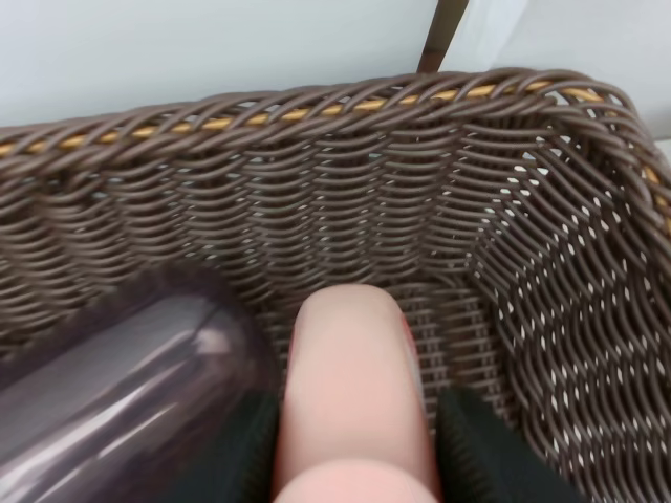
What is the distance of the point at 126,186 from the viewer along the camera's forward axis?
197mm

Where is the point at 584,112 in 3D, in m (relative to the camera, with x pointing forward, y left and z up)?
(0.199, -0.077, 0.042)

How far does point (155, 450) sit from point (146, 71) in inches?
4.97

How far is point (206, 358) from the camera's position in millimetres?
202

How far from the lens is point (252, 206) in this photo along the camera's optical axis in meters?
0.219

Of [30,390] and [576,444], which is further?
[576,444]

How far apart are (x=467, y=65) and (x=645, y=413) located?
12.7cm

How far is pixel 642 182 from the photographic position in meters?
0.192

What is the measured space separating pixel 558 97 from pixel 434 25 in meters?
0.056

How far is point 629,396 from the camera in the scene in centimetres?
20.4

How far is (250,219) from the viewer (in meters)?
0.223

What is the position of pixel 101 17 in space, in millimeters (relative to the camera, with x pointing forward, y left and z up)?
(201, 73, 72)

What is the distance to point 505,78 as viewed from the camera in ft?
0.655

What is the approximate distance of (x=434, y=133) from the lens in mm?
202

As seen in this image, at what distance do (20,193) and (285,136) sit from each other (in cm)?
8.0

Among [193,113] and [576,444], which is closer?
[193,113]

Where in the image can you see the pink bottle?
(352, 387)

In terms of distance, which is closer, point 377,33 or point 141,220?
point 141,220
